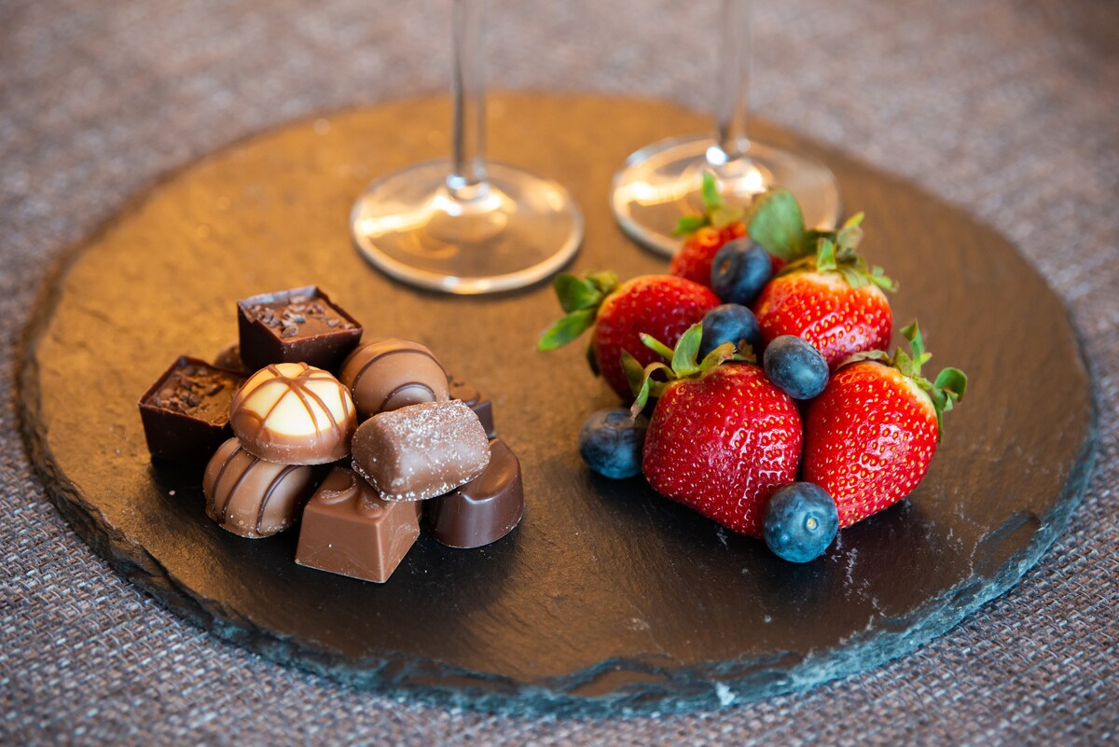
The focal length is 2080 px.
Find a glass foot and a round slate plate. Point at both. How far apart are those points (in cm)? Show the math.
Glass foot: at (466, 228), depth ≈ 64.3 cm
Round slate plate: at (582, 533), depth ≈ 52.4 cm
Offset across the image ≈ 9.2 cm
Depth offset = 64.3 − 52.4 = 11.9 cm
Total distance = √(offset across the image² + depth offset²) = √(9.2² + 11.9²) = 15.0 cm
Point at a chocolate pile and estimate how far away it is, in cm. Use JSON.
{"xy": [335, 437], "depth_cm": 49.8}
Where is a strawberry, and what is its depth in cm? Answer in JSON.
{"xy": [716, 432], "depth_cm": 50.5}
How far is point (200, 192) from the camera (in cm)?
65.7
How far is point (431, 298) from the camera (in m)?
0.613
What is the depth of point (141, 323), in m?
0.595
